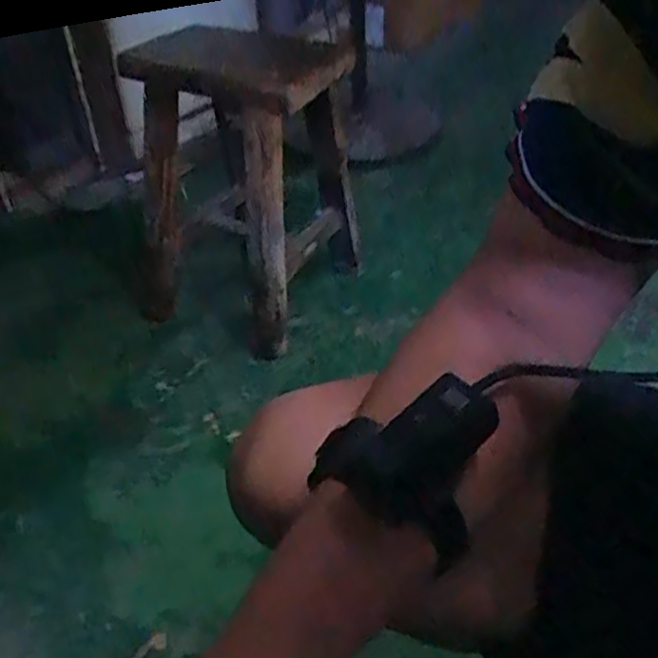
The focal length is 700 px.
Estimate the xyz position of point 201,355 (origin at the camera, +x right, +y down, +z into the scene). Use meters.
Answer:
(-0.213, 0.044, 1.159)

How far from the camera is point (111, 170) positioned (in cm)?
156.5

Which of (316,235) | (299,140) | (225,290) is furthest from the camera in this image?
(225,290)

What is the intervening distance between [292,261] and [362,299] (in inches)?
10.08

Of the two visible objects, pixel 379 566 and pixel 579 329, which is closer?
pixel 379 566

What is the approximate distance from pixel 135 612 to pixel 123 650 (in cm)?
4.3

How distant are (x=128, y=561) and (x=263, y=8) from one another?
4.513 feet

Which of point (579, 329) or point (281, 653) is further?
point (579, 329)

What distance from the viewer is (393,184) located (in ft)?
5.05

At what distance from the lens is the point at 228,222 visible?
122.9 cm

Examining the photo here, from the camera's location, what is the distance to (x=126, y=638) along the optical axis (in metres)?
0.77

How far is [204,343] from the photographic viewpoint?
1206mm

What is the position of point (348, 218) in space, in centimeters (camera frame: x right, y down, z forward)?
(3.4, -19.6, 122.9)

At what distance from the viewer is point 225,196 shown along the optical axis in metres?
1.22

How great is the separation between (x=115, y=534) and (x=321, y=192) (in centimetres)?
60.5

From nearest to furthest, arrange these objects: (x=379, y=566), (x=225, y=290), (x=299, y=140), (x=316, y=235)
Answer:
(x=379, y=566) → (x=299, y=140) → (x=316, y=235) → (x=225, y=290)

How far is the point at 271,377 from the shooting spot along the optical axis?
1107 mm

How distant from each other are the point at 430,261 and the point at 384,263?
3.89 inches

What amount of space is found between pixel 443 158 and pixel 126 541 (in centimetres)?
111.8

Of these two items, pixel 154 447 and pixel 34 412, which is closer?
pixel 154 447

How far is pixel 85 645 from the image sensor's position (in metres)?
0.76

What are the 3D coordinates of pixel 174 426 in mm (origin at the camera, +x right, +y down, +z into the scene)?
(-225, 142, 1011)

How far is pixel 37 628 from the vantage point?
2.630ft
